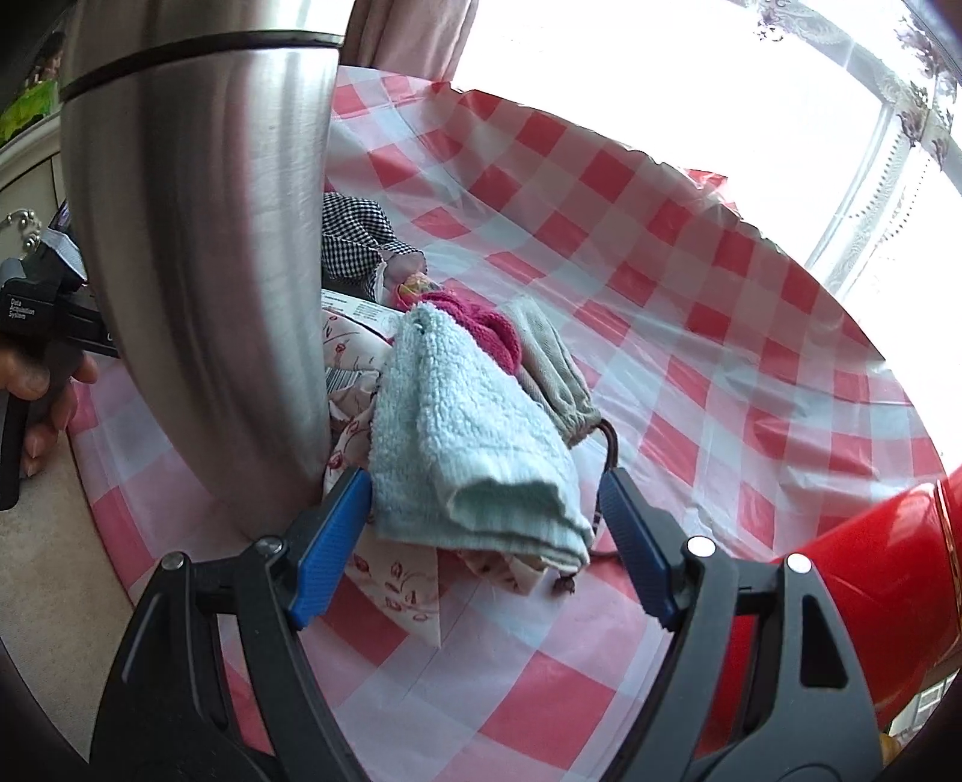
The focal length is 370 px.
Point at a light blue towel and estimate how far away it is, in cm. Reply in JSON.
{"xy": [472, 465], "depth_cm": 9.5}
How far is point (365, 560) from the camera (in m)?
0.115
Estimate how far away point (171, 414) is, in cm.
7.2
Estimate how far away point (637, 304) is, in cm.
41.9
